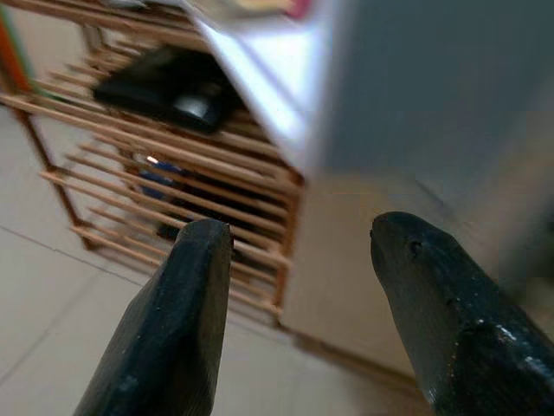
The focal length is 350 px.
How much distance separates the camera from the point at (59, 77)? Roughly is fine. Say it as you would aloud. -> twenty-nine inches
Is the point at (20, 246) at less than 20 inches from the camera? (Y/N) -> N
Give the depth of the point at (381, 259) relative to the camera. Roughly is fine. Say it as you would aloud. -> four inches
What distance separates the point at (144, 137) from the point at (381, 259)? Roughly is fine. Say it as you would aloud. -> twenty-three inches
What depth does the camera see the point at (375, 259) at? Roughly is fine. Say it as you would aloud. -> four inches
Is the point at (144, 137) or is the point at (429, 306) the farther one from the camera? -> the point at (144, 137)
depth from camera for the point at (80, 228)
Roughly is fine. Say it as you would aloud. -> thirty-five inches
